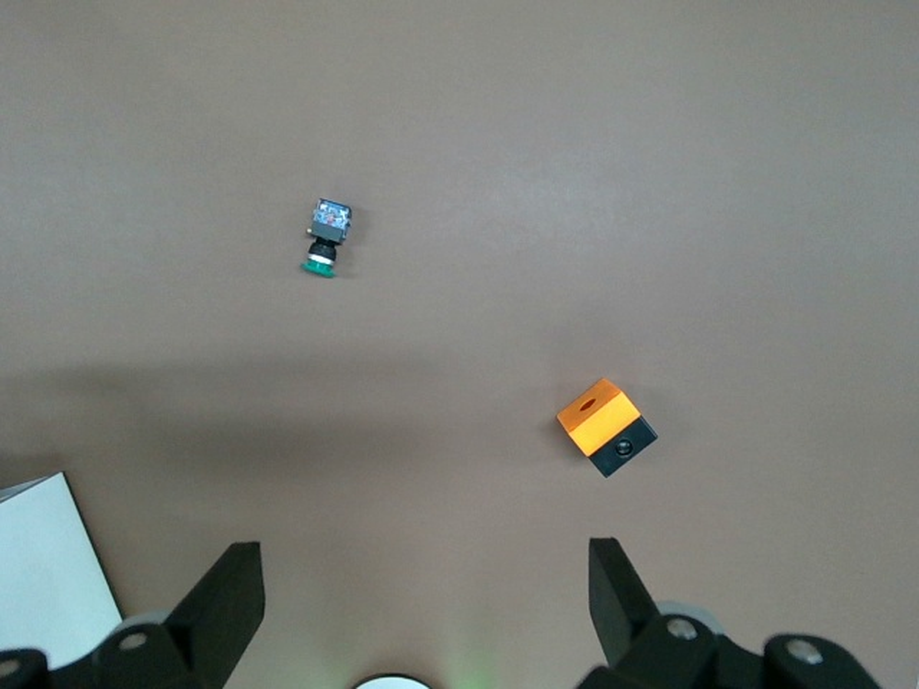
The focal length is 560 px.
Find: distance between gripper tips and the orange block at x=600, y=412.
The fingertips are 0.440 meters from the orange block at x=600, y=412.
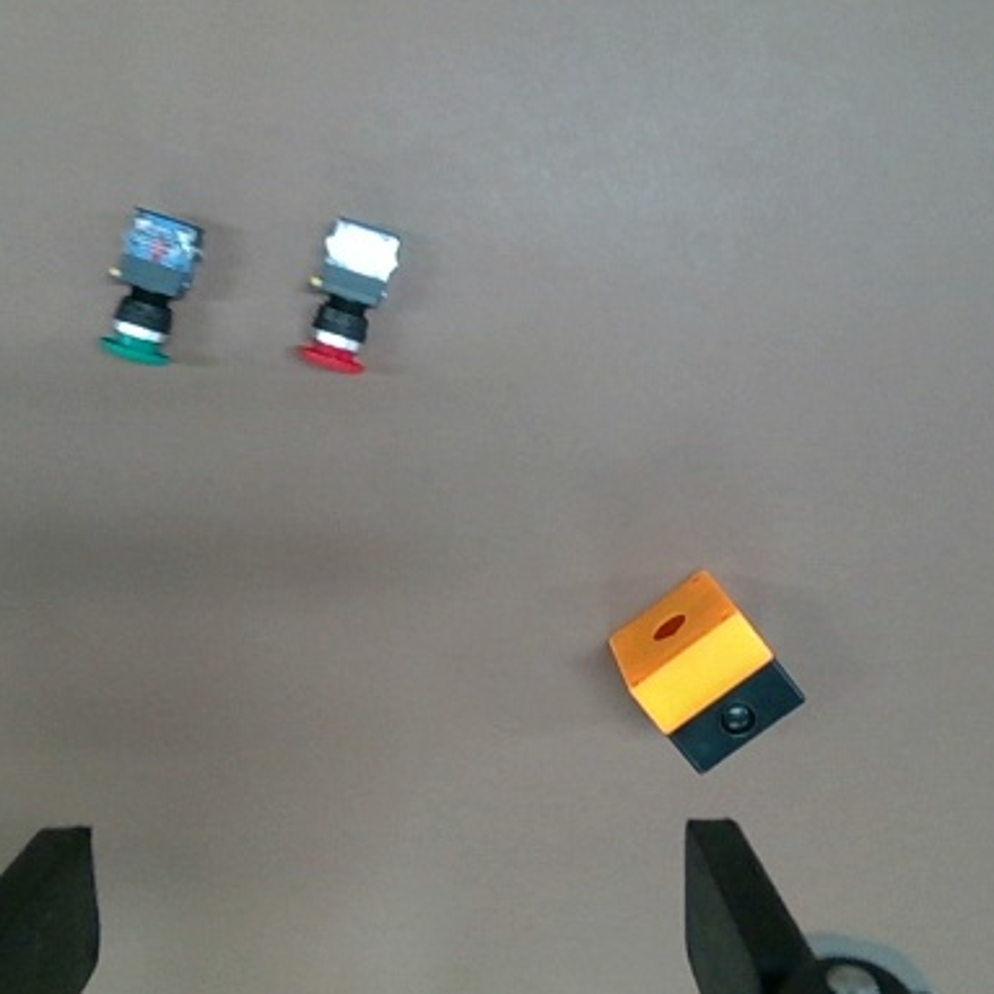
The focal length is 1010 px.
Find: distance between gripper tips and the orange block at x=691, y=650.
The fingertips are 0.387 meters from the orange block at x=691, y=650.
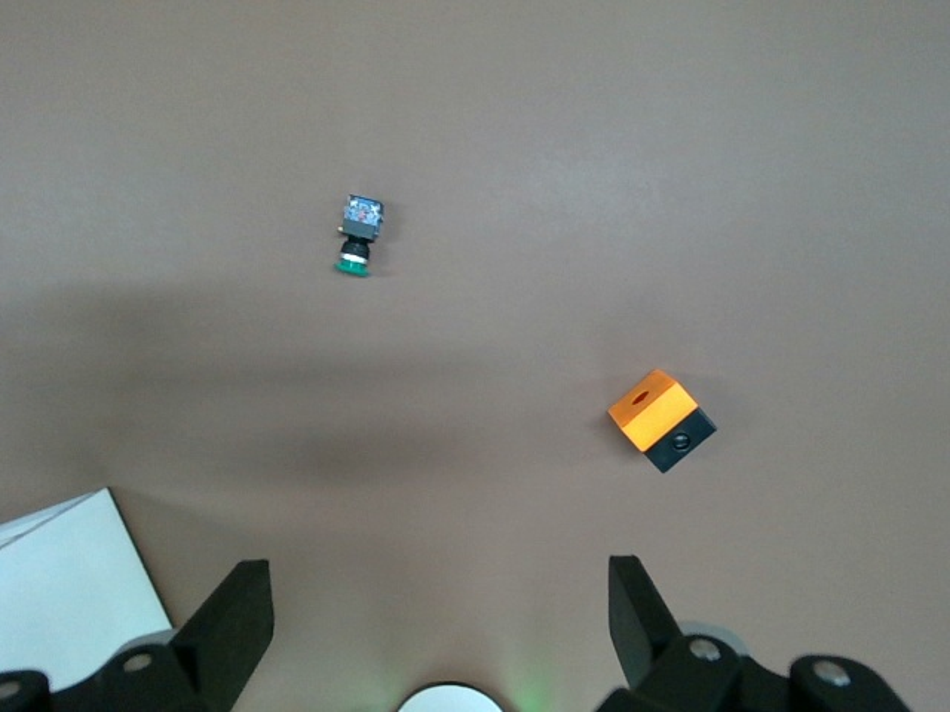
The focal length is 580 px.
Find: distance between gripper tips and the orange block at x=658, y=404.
The fingertips are 0.440 meters from the orange block at x=658, y=404.
